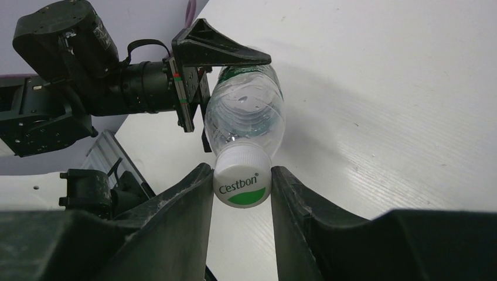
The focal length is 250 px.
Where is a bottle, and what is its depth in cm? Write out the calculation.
Location: (245, 112)
Edges: (208, 138), (282, 135)
Apparent size = √((282 - 208)² + (138 - 135)²) = 74 px
Real size ≈ 5.3 cm
Distance from the camera = focal length × real size / apparent size = 250 × 5.3 / 74 = 17.9 cm
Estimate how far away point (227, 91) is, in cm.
19.1
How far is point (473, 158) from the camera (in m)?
0.271
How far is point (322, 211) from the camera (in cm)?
8.1
